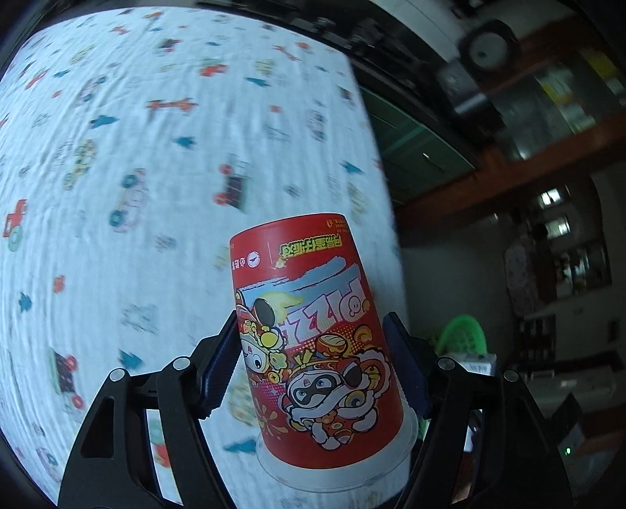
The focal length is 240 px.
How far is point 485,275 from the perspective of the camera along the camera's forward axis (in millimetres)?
2285

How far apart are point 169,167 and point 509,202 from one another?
1.215m

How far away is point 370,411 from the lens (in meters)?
0.075

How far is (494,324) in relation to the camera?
2212 mm

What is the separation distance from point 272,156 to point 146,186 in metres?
0.122

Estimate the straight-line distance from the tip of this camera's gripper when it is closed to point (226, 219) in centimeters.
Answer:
10.7

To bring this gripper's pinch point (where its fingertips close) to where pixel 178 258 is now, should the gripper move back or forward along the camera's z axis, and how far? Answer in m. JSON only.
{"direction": "forward", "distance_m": 0.025}

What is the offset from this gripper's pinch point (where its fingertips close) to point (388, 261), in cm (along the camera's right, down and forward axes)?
(8.3, -2.5, 13.6)

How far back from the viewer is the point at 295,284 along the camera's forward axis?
83mm

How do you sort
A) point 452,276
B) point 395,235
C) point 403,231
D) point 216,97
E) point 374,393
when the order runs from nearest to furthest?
point 374,393
point 216,97
point 395,235
point 403,231
point 452,276

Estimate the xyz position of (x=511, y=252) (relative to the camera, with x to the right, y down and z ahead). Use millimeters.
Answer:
(3032, -6, 2816)

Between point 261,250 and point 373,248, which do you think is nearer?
point 261,250

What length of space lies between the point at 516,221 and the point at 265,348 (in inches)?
233.67

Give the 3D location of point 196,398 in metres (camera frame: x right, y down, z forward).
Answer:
(-0.038, 0.047, 0.061)

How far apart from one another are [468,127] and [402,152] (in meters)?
0.282

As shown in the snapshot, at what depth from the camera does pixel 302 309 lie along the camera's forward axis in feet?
0.266

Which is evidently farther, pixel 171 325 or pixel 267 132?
pixel 267 132

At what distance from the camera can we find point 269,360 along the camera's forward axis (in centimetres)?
7.9

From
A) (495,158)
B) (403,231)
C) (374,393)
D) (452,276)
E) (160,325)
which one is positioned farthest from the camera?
(452,276)

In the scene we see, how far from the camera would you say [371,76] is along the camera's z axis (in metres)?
0.463

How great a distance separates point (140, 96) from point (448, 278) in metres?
2.077

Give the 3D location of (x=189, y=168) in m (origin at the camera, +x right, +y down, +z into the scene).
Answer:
(-0.105, -0.070, 0.175)

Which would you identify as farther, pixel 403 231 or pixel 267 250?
pixel 403 231

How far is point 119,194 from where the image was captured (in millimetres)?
137

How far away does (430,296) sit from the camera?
1.567 metres

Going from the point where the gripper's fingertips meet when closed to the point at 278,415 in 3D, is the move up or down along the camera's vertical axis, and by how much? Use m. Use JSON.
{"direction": "down", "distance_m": 0.026}

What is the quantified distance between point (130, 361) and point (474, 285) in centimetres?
259.4
